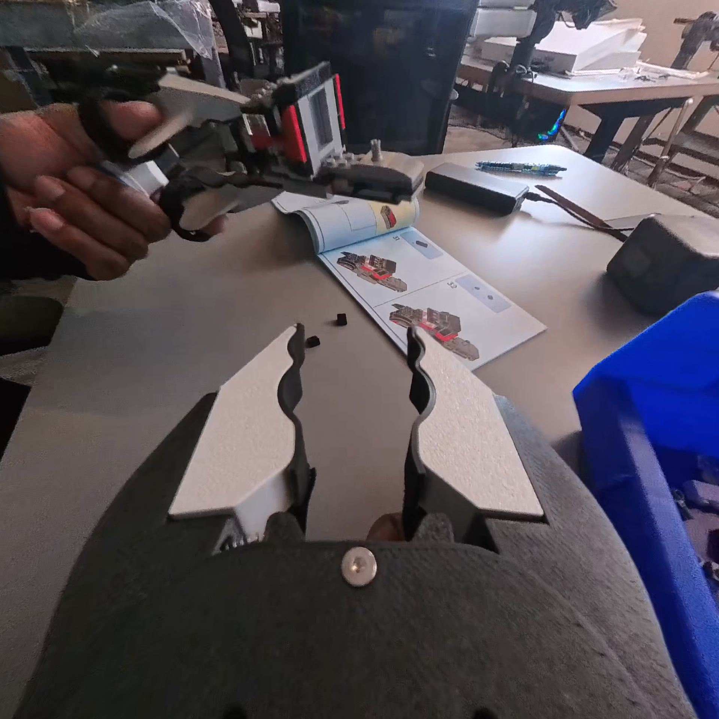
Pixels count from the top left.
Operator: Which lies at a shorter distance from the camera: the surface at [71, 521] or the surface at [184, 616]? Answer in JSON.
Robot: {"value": "surface at [184, 616]"}
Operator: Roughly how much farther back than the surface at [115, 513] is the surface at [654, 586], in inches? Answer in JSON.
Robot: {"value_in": 2.0}
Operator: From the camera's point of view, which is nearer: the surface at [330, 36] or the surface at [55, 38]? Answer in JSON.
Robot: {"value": "surface at [330, 36]"}
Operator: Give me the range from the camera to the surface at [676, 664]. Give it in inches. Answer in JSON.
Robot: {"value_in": 3.9}
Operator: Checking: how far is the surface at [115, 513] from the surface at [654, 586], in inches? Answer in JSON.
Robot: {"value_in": 6.9}
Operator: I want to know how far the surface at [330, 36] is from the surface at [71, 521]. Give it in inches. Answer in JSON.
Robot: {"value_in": 37.9}
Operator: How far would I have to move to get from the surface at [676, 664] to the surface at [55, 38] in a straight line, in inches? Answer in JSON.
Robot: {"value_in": 77.1}
